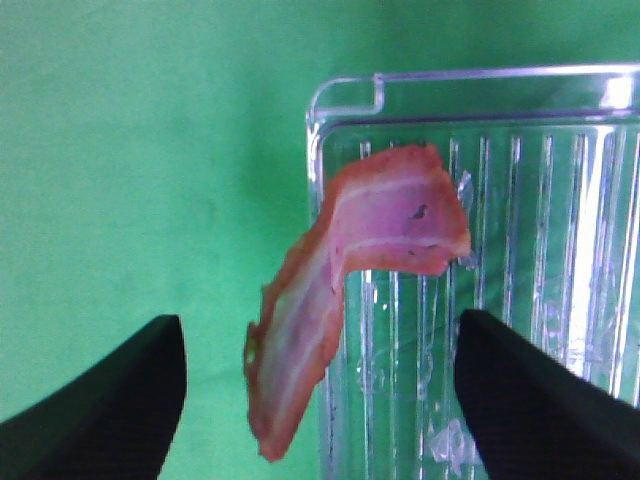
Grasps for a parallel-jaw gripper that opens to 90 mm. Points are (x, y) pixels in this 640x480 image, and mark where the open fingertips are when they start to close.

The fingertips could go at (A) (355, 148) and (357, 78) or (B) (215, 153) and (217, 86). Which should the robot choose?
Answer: A

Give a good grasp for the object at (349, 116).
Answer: [[350, 74], [356, 154]]

